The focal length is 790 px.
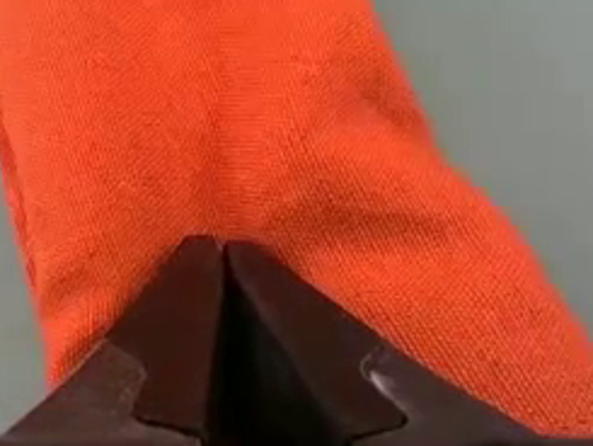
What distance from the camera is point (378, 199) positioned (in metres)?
0.118

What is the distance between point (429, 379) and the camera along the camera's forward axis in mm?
73

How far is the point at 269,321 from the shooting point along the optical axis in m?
0.083

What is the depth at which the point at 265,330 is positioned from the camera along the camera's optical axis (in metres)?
0.083

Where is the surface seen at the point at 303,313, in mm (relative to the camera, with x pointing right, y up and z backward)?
(0, -9, -84)

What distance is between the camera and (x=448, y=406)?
6.8 centimetres

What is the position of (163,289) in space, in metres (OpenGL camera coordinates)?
(-0.015, -0.007, -0.089)

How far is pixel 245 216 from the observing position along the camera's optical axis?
4.49 inches

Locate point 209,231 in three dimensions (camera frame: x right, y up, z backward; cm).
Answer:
(-1.3, -0.1, -11.3)

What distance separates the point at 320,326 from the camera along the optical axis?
8.2 centimetres

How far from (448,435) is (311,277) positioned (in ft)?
0.169

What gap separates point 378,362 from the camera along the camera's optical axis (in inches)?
2.94

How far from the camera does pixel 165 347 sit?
0.242 ft
